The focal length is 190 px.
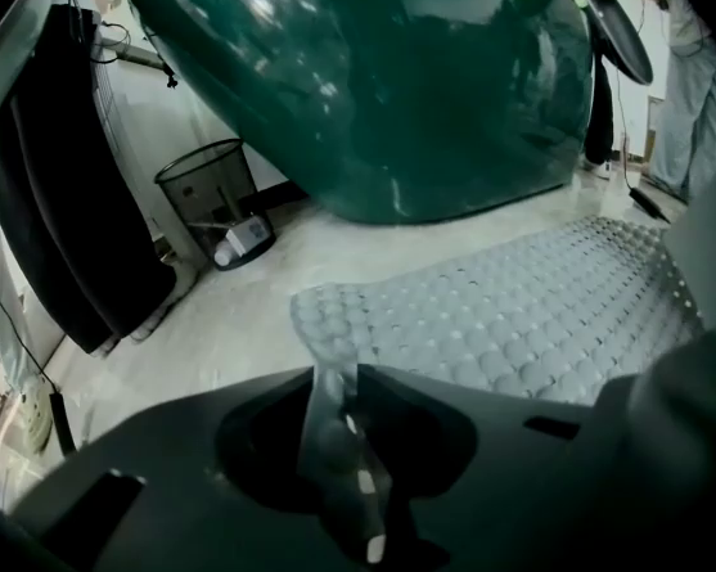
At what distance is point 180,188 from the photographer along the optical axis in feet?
0.932

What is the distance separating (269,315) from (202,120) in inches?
36.22

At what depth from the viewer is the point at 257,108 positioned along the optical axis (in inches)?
8.09

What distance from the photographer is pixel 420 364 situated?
162mm

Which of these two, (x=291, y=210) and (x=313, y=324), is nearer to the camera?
(x=313, y=324)

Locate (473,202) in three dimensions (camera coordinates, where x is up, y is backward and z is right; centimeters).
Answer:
(15.2, -31.6, 21.8)

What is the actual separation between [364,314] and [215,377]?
202 mm

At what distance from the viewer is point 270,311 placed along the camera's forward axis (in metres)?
0.267

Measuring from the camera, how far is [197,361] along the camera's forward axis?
0.717 feet

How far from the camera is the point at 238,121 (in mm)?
231

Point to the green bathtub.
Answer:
(373, 72)

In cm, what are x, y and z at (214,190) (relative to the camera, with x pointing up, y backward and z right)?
(20.5, -33.0, -31.4)

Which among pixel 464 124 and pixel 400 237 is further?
pixel 400 237

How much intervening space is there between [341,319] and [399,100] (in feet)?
0.962

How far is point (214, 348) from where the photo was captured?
0.231 metres

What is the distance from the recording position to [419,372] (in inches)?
6.21

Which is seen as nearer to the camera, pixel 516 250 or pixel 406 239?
pixel 516 250

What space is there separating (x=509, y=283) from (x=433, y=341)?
0.407 feet
